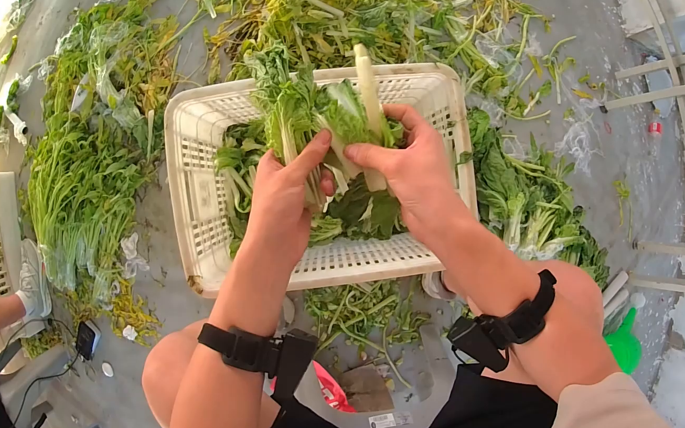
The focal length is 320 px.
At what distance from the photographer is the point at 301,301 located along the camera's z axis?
2.755 feet

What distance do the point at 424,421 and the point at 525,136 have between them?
828 mm

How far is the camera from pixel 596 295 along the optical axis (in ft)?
0.979

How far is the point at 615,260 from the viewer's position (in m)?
0.878

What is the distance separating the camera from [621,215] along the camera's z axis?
0.896 meters

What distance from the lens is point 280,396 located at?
281mm

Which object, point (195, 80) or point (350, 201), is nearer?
point (350, 201)

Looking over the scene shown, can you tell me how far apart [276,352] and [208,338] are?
0.066 meters

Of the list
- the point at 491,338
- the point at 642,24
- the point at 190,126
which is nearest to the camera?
the point at 491,338

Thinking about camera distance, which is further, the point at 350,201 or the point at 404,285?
the point at 404,285

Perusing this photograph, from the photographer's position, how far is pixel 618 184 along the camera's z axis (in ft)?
2.941

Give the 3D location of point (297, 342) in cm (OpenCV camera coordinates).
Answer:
(-4.4, 12.0, 28.5)

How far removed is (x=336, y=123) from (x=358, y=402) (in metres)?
0.840

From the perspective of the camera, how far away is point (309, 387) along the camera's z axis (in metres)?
0.609

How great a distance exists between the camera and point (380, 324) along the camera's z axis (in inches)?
33.59

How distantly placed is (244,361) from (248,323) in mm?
35

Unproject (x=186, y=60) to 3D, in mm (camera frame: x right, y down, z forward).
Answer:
(-460, -432, 771)

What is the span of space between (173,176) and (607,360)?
0.663m

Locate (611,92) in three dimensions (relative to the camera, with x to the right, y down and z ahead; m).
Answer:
(1.009, -0.475, 0.844)

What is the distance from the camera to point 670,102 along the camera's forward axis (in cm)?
85.2

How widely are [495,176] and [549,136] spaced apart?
1.035 ft

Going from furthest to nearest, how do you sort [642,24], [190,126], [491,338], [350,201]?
[642,24], [190,126], [350,201], [491,338]

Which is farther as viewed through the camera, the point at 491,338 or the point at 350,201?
the point at 350,201
